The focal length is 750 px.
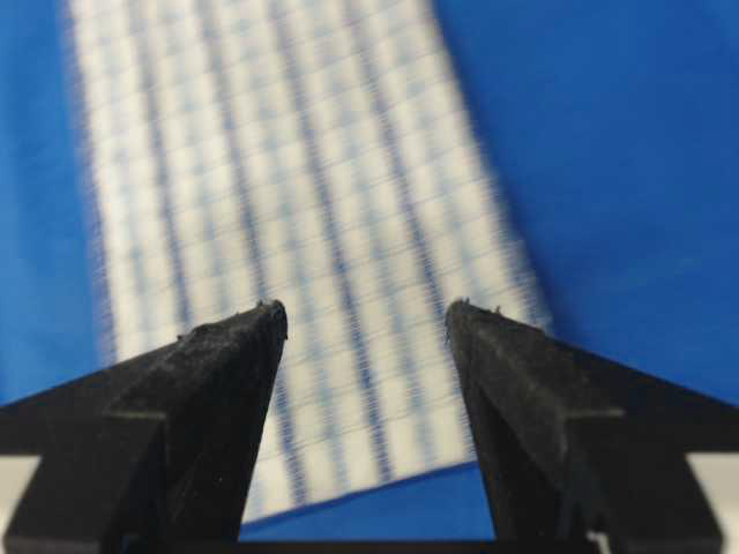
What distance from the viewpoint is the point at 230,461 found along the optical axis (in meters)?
0.124

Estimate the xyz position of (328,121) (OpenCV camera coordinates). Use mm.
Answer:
(-10, -60, 271)

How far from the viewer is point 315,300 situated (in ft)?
0.837

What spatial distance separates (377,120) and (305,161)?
29 millimetres

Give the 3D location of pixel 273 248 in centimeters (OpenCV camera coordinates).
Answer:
(-2.9, -1.4, 26.2)

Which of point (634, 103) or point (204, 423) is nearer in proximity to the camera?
point (204, 423)

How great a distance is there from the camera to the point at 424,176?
26.0cm

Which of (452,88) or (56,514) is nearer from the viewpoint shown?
(56,514)

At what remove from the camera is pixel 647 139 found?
0.822ft

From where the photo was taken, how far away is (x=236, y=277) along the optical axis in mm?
259

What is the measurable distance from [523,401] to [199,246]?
181mm

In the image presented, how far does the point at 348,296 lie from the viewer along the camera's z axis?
254 millimetres

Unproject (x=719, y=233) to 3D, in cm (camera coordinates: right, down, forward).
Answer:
(11.7, -1.7, 23.9)

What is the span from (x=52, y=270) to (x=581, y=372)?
22.3 centimetres

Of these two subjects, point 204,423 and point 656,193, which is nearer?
point 204,423

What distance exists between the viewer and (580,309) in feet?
0.786

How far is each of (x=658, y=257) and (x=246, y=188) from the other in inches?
5.58

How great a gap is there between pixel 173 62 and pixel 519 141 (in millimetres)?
133

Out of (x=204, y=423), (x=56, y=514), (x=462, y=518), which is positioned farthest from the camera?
(x=462, y=518)

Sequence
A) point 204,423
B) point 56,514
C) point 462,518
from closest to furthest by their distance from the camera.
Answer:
point 56,514, point 204,423, point 462,518

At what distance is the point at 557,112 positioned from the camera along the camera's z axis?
0.258 m

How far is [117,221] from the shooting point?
272 mm

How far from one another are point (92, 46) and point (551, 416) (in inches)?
10.41
